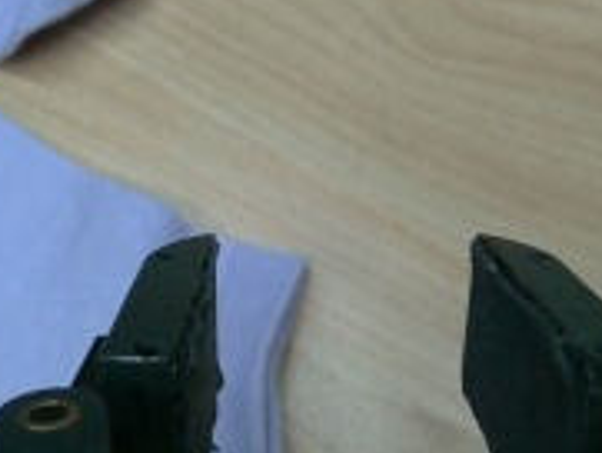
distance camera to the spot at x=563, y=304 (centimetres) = 8.1
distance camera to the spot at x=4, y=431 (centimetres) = 6.5
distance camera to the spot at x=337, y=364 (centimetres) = 14.9
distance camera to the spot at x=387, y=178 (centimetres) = 17.1
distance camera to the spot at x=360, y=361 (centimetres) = 14.9
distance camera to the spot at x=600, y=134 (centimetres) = 17.1
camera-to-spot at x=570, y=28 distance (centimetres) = 18.8
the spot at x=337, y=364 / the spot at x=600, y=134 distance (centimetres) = 8.3
